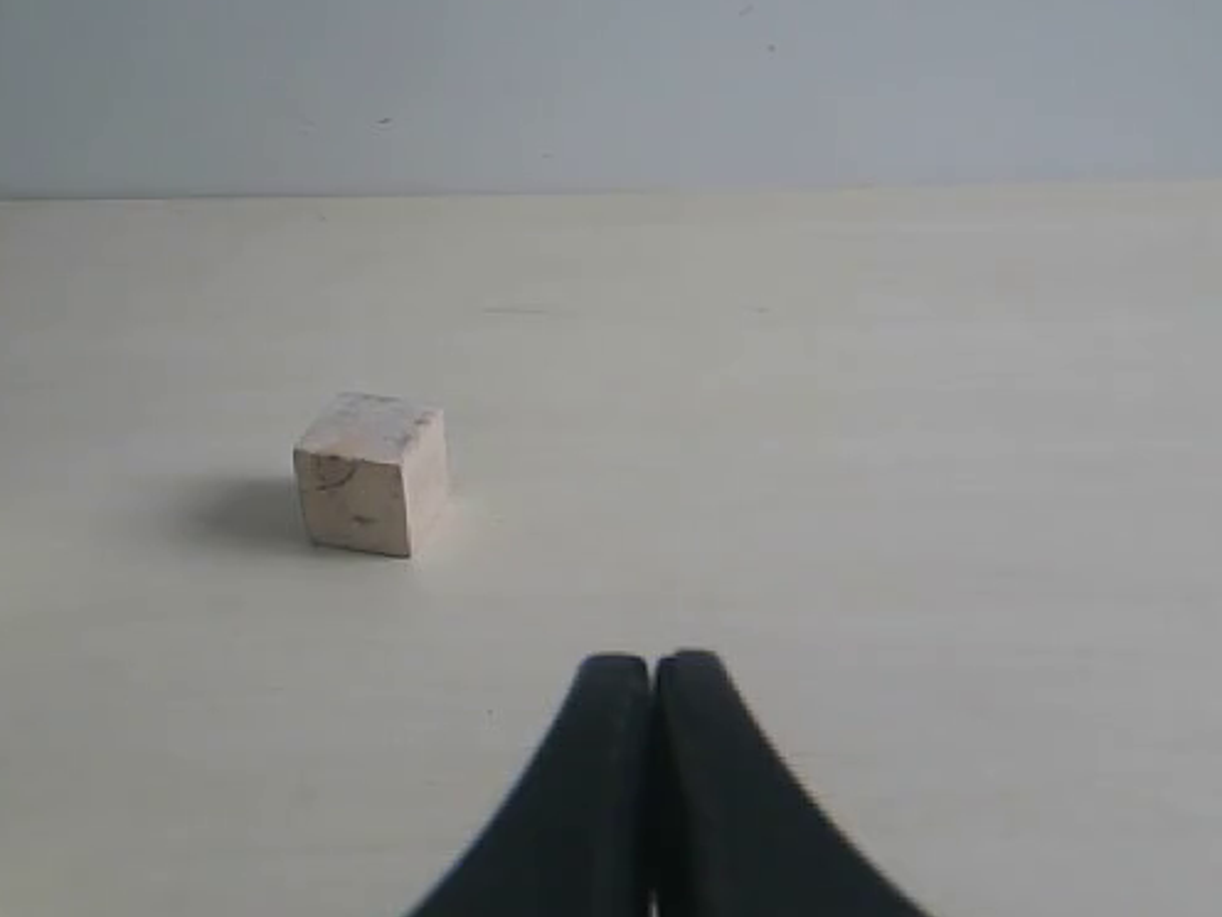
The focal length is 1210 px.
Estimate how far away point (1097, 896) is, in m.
0.30
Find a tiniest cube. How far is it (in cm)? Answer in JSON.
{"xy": [368, 474], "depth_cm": 40.0}
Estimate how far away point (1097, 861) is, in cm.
31.3
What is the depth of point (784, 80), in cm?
63.9
